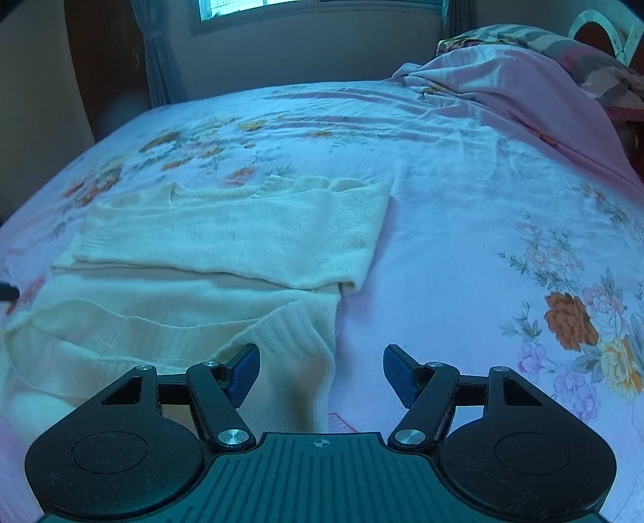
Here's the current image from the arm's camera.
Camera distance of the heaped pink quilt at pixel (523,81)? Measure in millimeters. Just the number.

432

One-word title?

Bedroom

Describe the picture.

A black and teal gripper is in front of a bed with a floral sheet, where a pale knit garment lies partly folded.

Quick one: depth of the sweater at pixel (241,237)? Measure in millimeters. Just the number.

282

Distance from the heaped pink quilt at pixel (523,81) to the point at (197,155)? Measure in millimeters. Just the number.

699

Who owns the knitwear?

The photo doesn't show who owns it.

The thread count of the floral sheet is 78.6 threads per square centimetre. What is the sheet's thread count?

The sheet's thread count is 78.6 threads per square centimetre.

